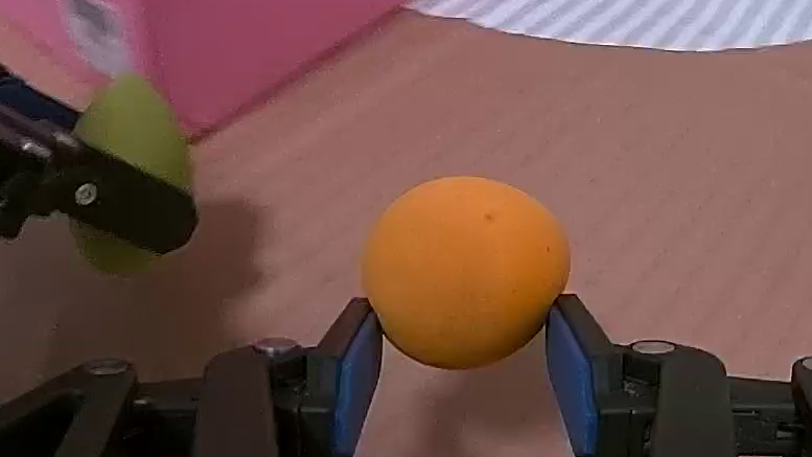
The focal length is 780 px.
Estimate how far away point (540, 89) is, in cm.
31.9
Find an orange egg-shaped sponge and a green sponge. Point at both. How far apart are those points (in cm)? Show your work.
Orange egg-shaped sponge: pixel (465, 258), depth ≈ 13.2 cm
Green sponge: pixel (129, 121), depth ≈ 19.7 cm
Gap across the image ≈ 9.3 cm
Depth gap = 19.7 − 13.2 = 6.5 cm
Distance = √(gap across the image² + depth gap²) = √(9.3² + 6.5²) = 11.3 cm
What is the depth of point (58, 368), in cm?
20.5
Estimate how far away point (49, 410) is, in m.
0.077
